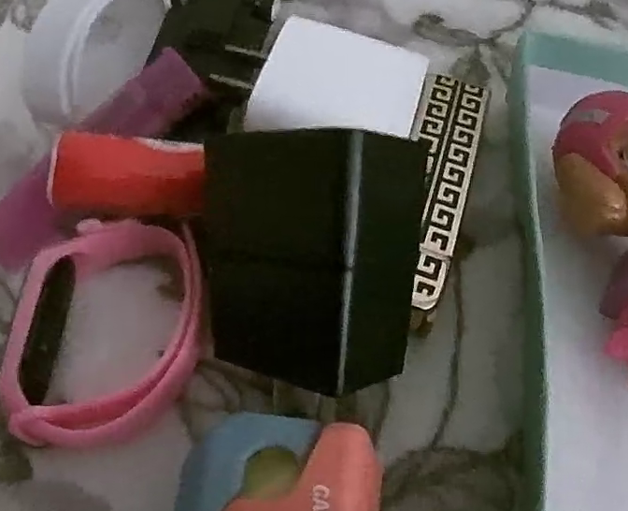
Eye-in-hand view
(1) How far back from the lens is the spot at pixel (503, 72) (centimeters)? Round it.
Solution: 18 cm
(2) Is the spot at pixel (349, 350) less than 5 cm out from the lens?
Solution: No
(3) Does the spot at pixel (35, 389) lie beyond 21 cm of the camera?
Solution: No
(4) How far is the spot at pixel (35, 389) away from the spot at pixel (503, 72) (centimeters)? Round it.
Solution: 17 cm
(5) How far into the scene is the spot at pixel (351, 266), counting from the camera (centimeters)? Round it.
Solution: 10 cm
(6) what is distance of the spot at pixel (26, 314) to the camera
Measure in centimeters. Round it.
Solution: 13 cm
